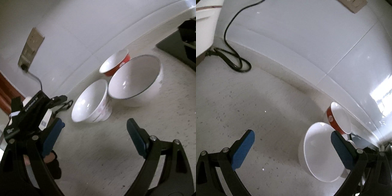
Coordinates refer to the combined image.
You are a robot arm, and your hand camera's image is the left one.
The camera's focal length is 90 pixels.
For the surface at x=165, y=128 versus the surface at x=86, y=57, closer to the camera is the surface at x=165, y=128.
The distance from the surface at x=41, y=84 to the surface at x=82, y=75 is 0.257 metres.
The scene depth at the surface at x=100, y=30 is 0.279 metres.
The camera sees the surface at x=82, y=75 at a depth of 0.411 metres.
In the depth comparison of the surface at x=117, y=154 and the surface at x=41, y=84, the closer one is the surface at x=117, y=154.
The camera is separated from the surface at x=31, y=48 by 0.310 metres.
Measured point to point, the surface at x=165, y=128 and the surface at x=117, y=154 are 0.091 metres apart.
In the real scene, the surface at x=86, y=57 and the surface at x=31, y=48 are separated by 0.281 metres, point to point.
